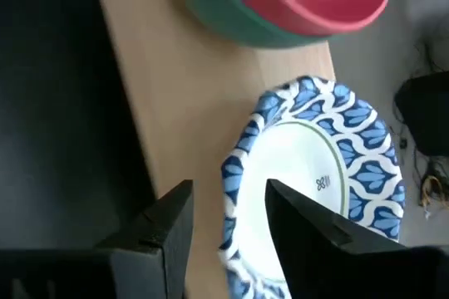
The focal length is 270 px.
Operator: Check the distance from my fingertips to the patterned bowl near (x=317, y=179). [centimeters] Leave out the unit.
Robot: 13.4
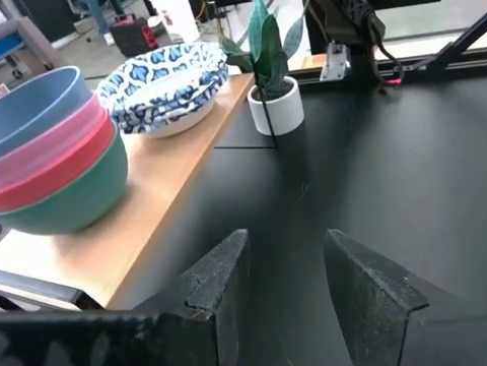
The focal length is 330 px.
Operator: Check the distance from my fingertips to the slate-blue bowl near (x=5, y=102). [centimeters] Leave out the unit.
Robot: 38.4
